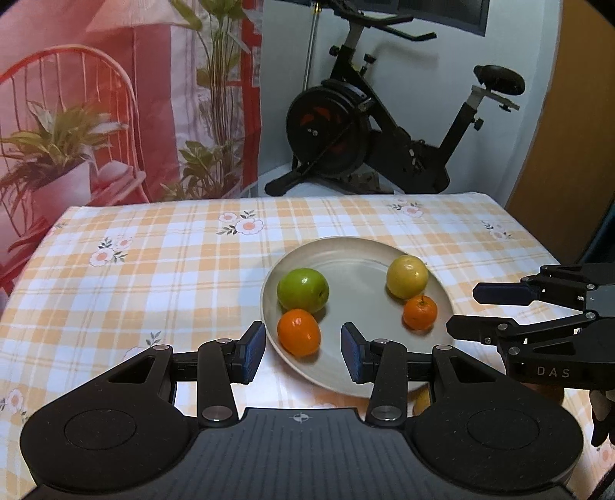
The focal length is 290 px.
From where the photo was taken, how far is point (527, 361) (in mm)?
111

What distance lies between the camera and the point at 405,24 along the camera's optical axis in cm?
95.4

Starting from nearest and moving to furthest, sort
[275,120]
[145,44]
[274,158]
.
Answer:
[145,44], [275,120], [274,158]

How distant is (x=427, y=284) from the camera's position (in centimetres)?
30.1

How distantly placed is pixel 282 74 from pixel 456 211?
4.134ft

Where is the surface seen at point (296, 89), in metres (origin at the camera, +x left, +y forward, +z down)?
(0.020, 1.400, -0.952)

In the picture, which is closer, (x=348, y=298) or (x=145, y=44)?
(x=348, y=298)

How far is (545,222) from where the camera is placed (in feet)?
2.041

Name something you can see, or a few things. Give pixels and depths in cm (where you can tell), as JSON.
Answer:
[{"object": "checked tablecloth", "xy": [154, 269], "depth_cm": 31.4}, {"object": "green apple", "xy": [303, 289], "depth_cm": 25.5}, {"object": "plate", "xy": [356, 389]}, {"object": "orange", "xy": [299, 332], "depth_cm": 23.2}]

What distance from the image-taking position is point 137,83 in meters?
0.456

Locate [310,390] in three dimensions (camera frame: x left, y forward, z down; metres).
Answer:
(-0.009, 0.226, 0.110)

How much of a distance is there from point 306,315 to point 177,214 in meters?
0.277

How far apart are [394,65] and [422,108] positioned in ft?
0.868

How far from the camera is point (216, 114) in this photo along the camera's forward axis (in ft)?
2.414

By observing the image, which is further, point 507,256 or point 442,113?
point 442,113

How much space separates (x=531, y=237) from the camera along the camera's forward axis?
43.8 centimetres

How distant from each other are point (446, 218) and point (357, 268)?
235mm

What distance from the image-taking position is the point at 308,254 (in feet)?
1.059
